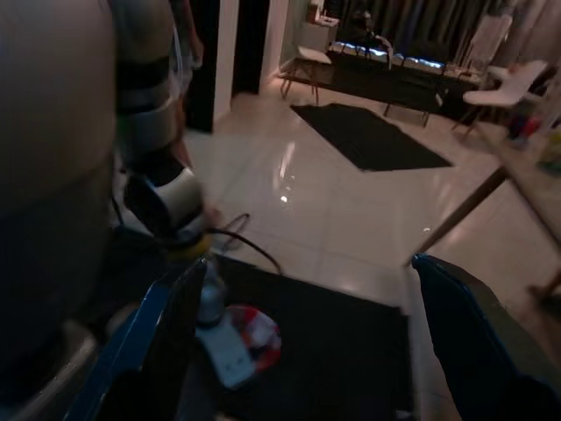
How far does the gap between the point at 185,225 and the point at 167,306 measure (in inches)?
12.15

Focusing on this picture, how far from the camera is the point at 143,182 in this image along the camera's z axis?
34.8 cm

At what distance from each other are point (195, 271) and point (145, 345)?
3.1cm

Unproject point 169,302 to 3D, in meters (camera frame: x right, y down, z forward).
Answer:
(-0.026, 0.023, 0.082)

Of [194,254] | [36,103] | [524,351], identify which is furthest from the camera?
[194,254]

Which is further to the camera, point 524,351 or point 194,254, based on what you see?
point 194,254

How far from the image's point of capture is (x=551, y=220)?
841 mm

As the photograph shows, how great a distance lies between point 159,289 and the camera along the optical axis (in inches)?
3.30

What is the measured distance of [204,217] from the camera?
40.3 cm

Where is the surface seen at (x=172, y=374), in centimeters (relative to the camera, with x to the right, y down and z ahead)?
(-2.5, 3.9, 8.1)

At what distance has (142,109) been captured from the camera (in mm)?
316

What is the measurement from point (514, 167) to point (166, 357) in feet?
4.194

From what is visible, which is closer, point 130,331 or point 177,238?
point 130,331

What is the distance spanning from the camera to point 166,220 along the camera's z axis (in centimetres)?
36.0

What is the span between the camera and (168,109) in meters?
0.333

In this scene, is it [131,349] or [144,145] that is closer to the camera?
[131,349]

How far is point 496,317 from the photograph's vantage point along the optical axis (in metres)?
0.076

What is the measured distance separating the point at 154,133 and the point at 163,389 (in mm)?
293

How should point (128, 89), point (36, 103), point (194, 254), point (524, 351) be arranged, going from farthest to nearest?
point (194, 254), point (128, 89), point (36, 103), point (524, 351)

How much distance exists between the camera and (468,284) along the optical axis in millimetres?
85

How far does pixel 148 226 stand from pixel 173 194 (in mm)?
55

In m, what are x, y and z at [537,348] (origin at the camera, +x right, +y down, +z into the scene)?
(0.051, 0.028, 0.070)
